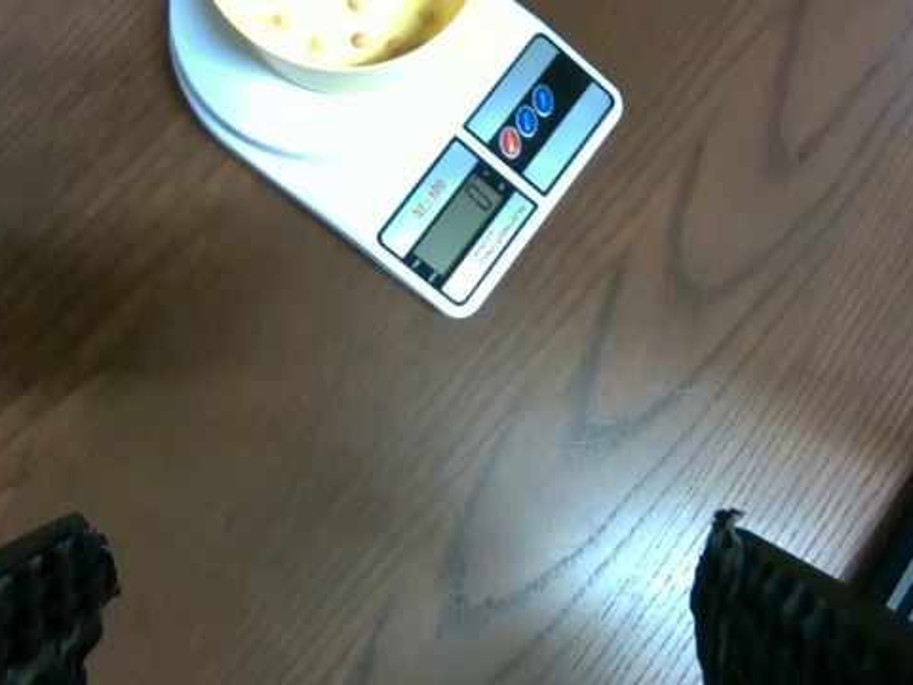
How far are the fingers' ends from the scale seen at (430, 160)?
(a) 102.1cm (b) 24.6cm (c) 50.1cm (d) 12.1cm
b
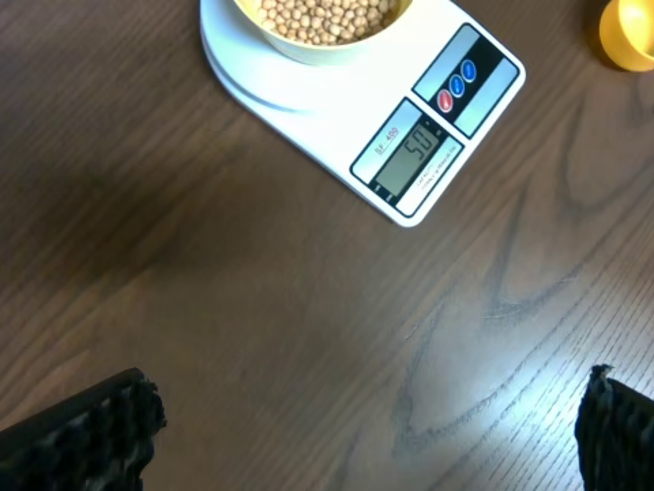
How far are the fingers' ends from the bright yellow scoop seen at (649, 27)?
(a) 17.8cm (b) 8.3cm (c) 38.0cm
c
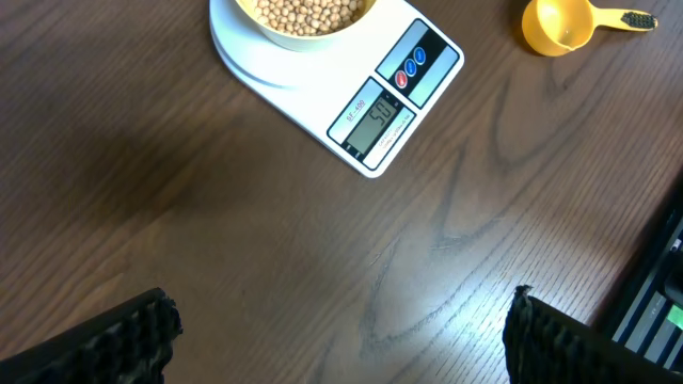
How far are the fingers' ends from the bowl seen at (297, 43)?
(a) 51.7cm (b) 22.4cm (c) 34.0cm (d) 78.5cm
b
